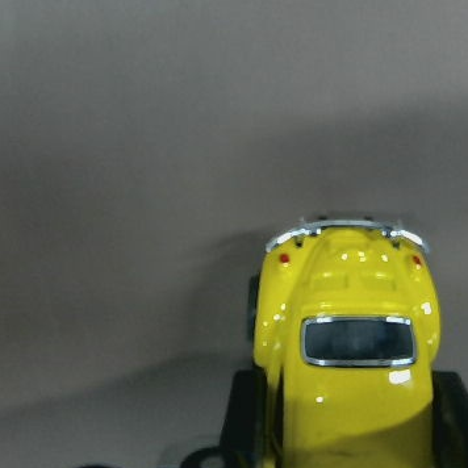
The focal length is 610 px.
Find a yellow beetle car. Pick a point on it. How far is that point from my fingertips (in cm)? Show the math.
Where the fingertips would meet: pixel (343, 408), depth ≈ 16.0 cm
Yellow beetle car: pixel (347, 313), depth ≈ 13.4 cm
Forward = object depth − fingertip depth = 13.4 − 16.0 = -2.6 cm
Right of the fingertips ≈ -0.1 cm
Down from the fingertips ≈ -3.1 cm
Distance = √(forward² + right² + down²) = √((-2.6)² + (-0.1)² + (-3.1)²) = 4.0 cm
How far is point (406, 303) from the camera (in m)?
0.138
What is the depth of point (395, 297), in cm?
13.7
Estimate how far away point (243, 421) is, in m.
0.122
